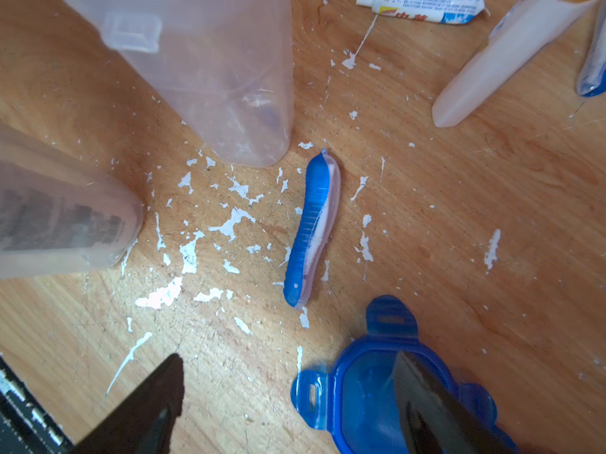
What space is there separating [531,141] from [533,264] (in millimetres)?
87

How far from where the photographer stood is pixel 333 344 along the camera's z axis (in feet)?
0.608

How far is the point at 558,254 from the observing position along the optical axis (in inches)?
7.54

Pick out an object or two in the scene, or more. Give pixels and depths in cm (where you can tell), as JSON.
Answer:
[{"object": "toothpaste tube", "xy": [421, 10]}, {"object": "blue toothbrush", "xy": [311, 227], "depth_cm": 17.9}]

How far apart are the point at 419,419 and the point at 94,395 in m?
0.221

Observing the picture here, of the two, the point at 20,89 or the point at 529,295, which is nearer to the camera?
the point at 529,295

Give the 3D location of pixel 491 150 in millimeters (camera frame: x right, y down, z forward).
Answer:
(144, -55, 201)

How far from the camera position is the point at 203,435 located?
0.178m

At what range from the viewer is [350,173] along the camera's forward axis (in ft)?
0.656

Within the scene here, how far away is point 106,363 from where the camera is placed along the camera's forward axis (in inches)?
7.24

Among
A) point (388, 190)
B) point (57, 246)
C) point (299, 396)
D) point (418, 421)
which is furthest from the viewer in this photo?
point (388, 190)

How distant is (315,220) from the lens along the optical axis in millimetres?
179

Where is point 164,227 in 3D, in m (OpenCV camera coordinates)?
(-0.109, 0.000, 0.196)

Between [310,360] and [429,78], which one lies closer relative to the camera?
[310,360]

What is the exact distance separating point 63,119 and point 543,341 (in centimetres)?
40.5

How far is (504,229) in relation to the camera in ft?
0.636

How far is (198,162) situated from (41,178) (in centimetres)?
9.7

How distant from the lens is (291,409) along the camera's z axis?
18.0cm
